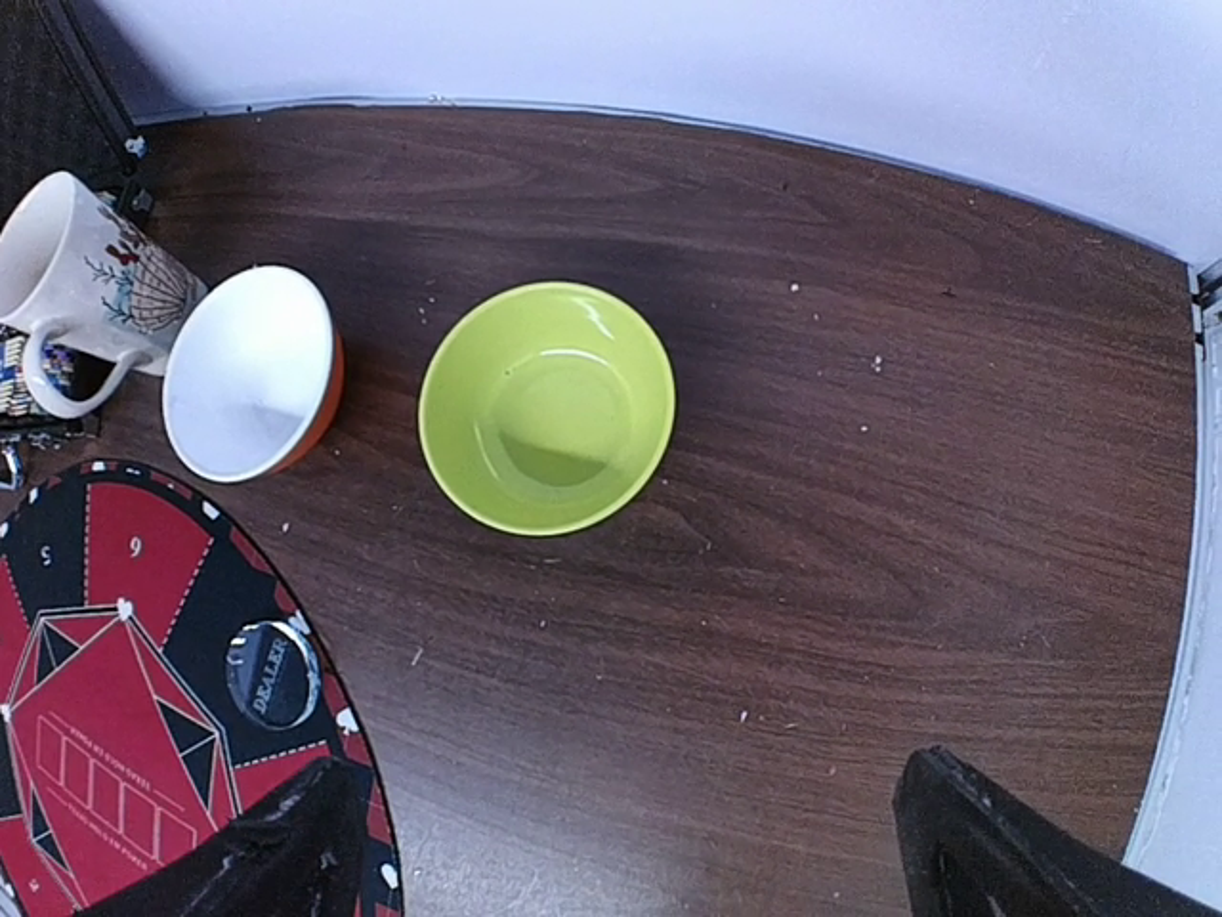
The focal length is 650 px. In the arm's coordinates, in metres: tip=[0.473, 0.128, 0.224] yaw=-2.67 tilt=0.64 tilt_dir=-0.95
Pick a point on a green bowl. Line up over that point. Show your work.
Green bowl: at (548, 386)
Spot straight below the gripper: (675, 666)
Gap right in the image ≈ -0.058 m
Gap up in the image ≈ 0.136 m
Image right, in the arm's axes = (cos(yaw), sin(yaw)) = (cos(-2.67), sin(-2.67)) = (-0.891, -0.454)
Image up, in the arm's axes = (-sin(yaw), cos(yaw)) = (0.454, -0.891)
Move = gap right × image right + gap up × image up = -0.058 × (-0.891, -0.454) + 0.136 × (0.454, -0.891) = (0.113, -0.095) m
New position = tip + move = (0.473, 0.128) + (0.113, -0.095) = (0.586, 0.033) m
Distance to move = √(0.113² + (-0.095)²) = 0.148 m
Lined up before moving (within 0.02 m)? 0.148 ≥ 0.02, so no
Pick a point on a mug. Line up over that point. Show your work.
Mug: at (86, 285)
Spot straight below the gripper: (675, 666)
Gap right in the image ≈ -0.300 m
Gap up in the image ≈ 0.183 m
Image right, in the arm's axes = (cos(yaw), sin(yaw)) = (cos(-2.67), sin(-2.67)) = (-0.891, -0.454)
Image up, in the arm's axes = (-sin(yaw), cos(yaw)) = (0.454, -0.891)
Move = gap right × image right + gap up × image up = -0.300 × (-0.891, -0.454) + 0.183 × (0.454, -0.891) = (0.350, -0.027) m
New position = tip + move = (0.473, 0.128) + (0.350, -0.027) = (0.823, 0.101) m
Distance to move = √(0.350² + (-0.027)²) = 0.351 m
Lined up before moving (within 0.02 m)? 0.351 ≥ 0.02, so no
